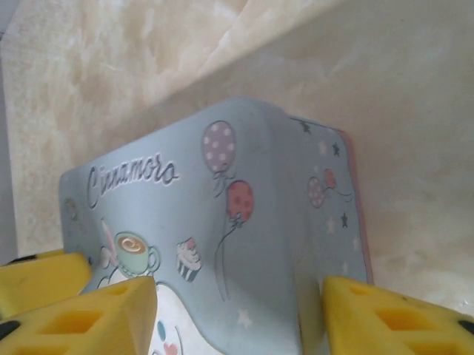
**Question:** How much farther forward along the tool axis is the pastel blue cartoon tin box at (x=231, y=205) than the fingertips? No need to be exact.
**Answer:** Roughly 1 centimeter

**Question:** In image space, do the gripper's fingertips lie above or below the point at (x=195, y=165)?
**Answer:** Below

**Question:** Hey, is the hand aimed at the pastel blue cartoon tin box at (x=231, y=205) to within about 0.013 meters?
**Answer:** No

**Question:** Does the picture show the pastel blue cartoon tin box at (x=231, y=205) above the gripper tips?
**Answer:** Yes

